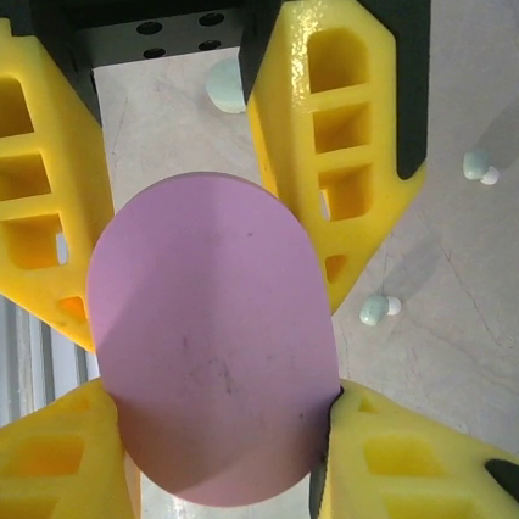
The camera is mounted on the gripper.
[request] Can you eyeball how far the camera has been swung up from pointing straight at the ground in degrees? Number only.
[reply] 15
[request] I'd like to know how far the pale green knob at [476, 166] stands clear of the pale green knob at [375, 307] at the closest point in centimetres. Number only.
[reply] 10
